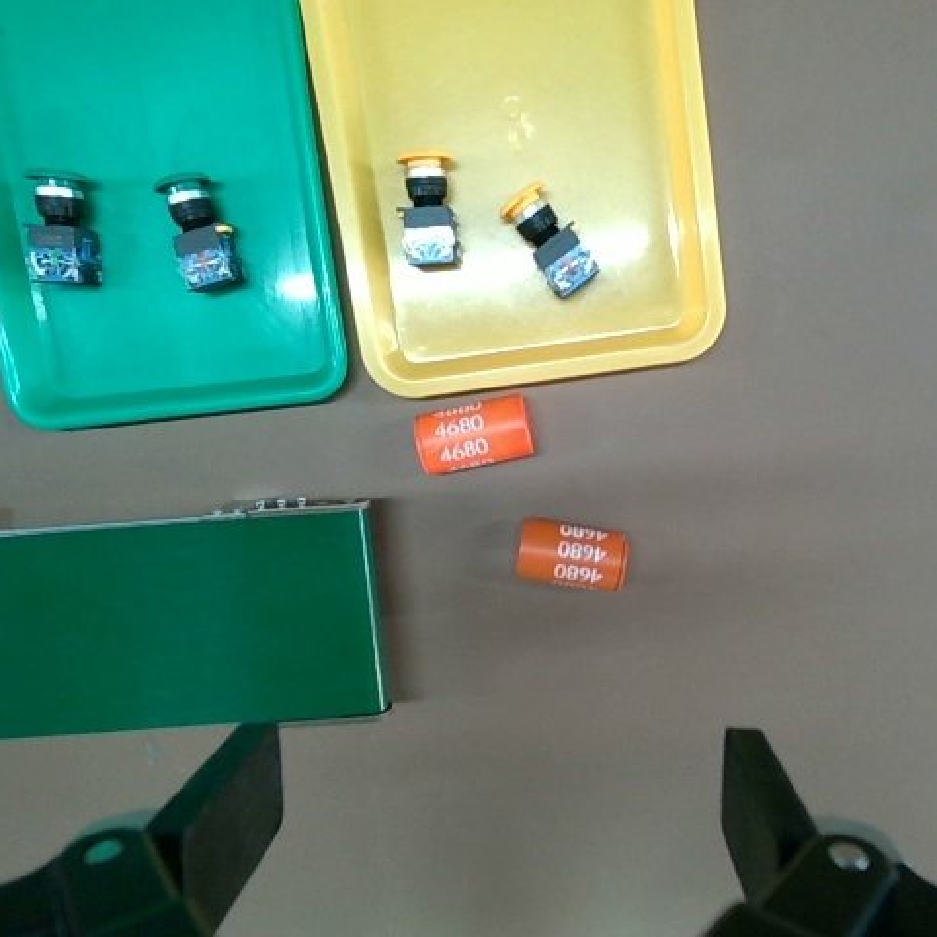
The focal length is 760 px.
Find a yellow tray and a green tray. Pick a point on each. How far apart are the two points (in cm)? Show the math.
Yellow tray: at (574, 96), depth ≈ 54.5 cm
Green tray: at (122, 92), depth ≈ 54.2 cm
Difference in the image plane ≈ 32.8 cm
Depth difference = 54.5 - 54.2 = 0.3 cm
Straight-line distance = sqrt(difference in the image plane^2 + depth difference^2) = sqrt(32.8^2 + 0.3^2) = 32.8 cm
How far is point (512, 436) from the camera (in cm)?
55.0
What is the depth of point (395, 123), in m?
0.547
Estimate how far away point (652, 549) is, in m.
0.595
